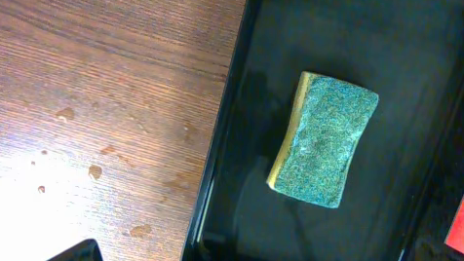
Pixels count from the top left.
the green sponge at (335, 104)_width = 5.2 centimetres
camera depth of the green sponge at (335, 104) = 23.1 centimetres
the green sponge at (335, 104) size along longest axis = 9.3 centimetres
